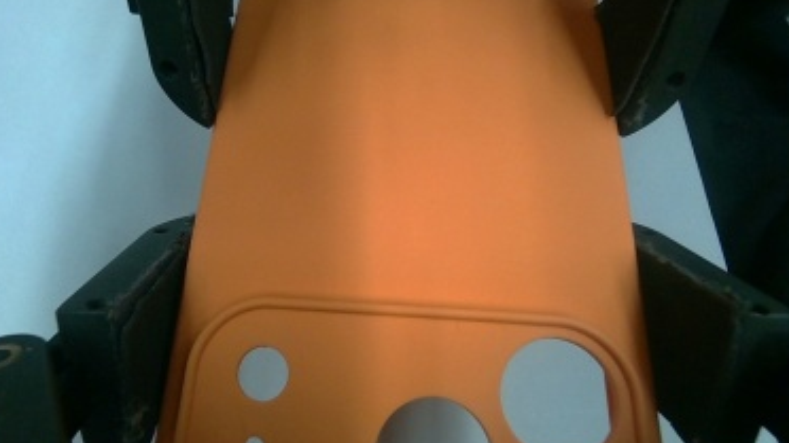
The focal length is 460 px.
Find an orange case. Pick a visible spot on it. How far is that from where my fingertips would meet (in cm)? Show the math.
Where the fingertips would meet: at (393, 240), depth ≈ 11.4 cm
Orange case: at (412, 244), depth ≈ 7.2 cm
Ahead = object depth − fingertip depth = 7.2 − 11.4 = -4.2 cm
Right of the fingertips ≈ -0.1 cm
Down from the fingertips ≈ -0.2 cm
Total distance = √(ahead² + right² + down²) = √((-4.2)² + (-0.1)² + (-0.2)²) = 4.2 cm
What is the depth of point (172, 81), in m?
0.08
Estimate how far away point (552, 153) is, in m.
0.08
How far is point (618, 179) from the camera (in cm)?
7.4
